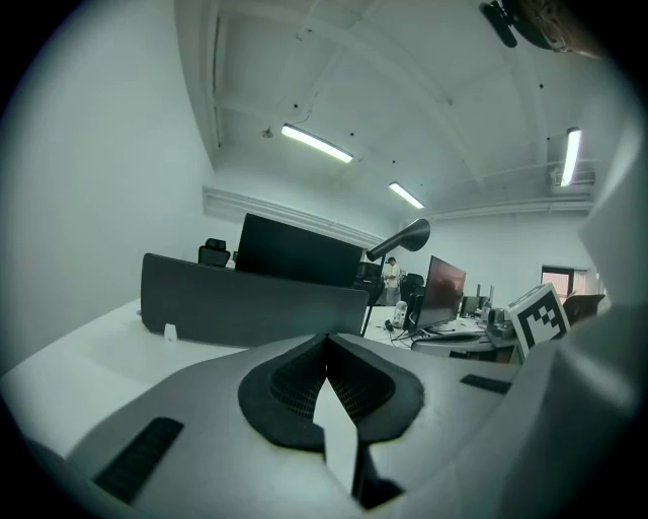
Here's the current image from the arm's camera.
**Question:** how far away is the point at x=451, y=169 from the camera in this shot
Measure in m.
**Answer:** 2.37

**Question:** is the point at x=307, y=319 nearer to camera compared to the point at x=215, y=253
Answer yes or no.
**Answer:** yes

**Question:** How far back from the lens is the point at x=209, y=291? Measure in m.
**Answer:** 0.38

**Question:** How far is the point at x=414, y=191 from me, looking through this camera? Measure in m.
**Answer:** 3.41

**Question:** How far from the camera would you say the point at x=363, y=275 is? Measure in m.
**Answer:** 1.67

